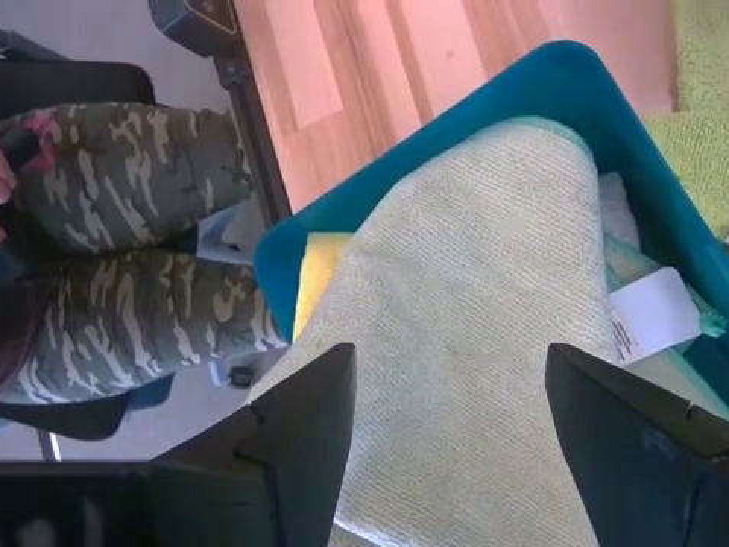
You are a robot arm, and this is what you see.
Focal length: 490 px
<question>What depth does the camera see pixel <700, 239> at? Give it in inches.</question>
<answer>7.1</answer>
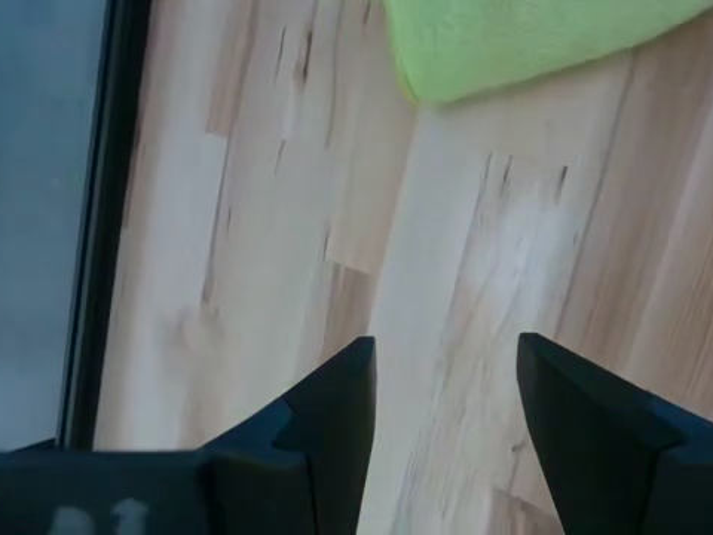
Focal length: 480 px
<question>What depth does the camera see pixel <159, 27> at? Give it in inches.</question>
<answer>13.9</answer>
